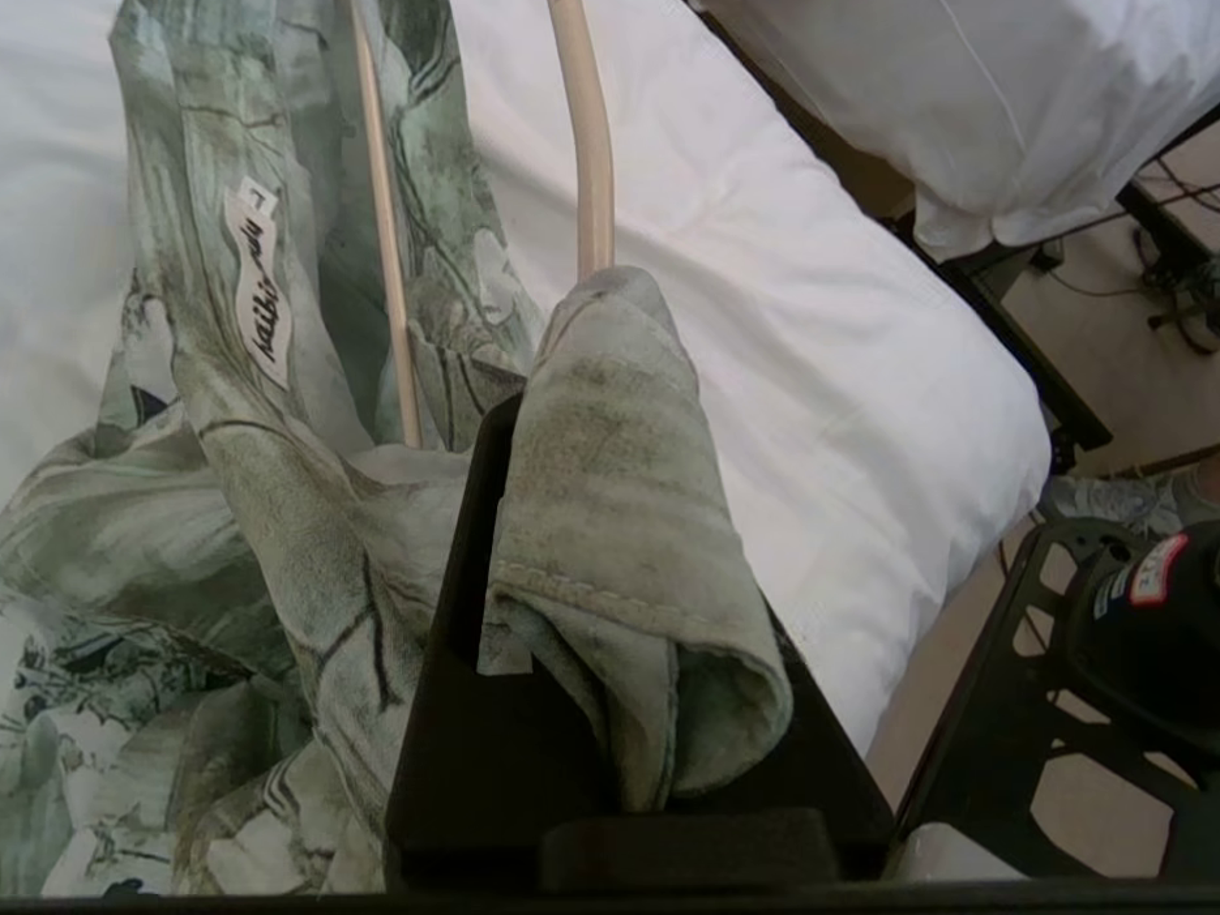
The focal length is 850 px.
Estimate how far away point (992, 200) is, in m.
0.974
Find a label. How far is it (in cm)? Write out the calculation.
Location: (1150, 586)
Endpoints: (1142, 606), (1167, 539)
Apparent size = √((1167 - 1142)² + (606 - 539)²) = 72 px
Physical size ≈ 3.7 cm
Distance from the camera = focal length × physical size / apparent size = 850 × 3.7 / 72 = 43.7 cm
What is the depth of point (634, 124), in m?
0.470
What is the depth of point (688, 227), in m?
0.455
